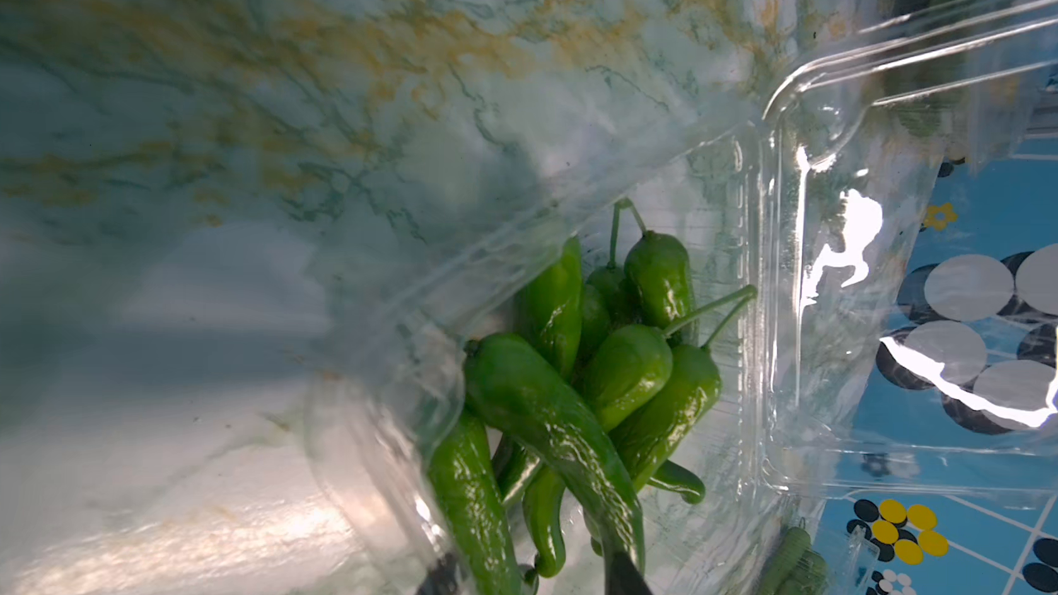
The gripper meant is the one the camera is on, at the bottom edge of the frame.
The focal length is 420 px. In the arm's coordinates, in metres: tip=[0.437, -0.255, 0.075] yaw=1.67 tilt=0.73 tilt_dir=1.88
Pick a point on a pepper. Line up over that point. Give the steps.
Pepper: pixel (546, 425)
Where the gripper would land: (443, 496)
Offset right in the image ≈ 0.024 m
Offset up in the image ≈ 0.020 m
Image right, in the arm's axes = (cos(yaw), sin(yaw)) = (cos(1.67), sin(1.67)) = (-0.099, 0.995)
Image up, in the arm's axes = (-sin(yaw), cos(yaw)) = (-0.995, -0.099)
Move = offset right × image right + offset up × image up = 0.024 × (-0.099, 0.995) + 0.020 × (-0.995, -0.099) = (-0.022, 0.022) m
Target = tip + move = (0.437, -0.255) + (-0.022, 0.022) = (0.415, -0.233) m
Distance to move = √((-0.022)² + 0.022²) = 0.031 m
Already lined up (within 0.02 m)? 0.031 ≥ 0.02, so no
